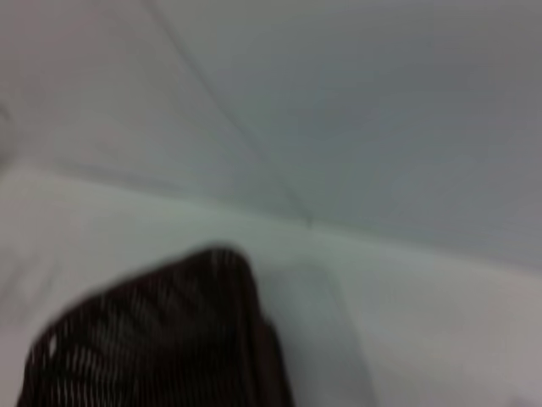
From the camera's viewpoint, the closer of pixel (x=354, y=265) and pixel (x=80, y=282) is pixel (x=354, y=265).
From the camera's viewpoint, the closer of pixel (x=292, y=265) and pixel (x=90, y=245) is pixel (x=292, y=265).
From the camera's viewpoint, the closer of pixel (x=410, y=293) and pixel (x=96, y=249) is pixel (x=410, y=293).
The range from the camera to pixel (x=306, y=259) is 480mm.
A straight line from pixel (x=90, y=245) to pixel (x=80, y=282) would be 48mm long.
The vector from pixel (x=410, y=293) to pixel (x=96, y=249) has a length of 357mm.
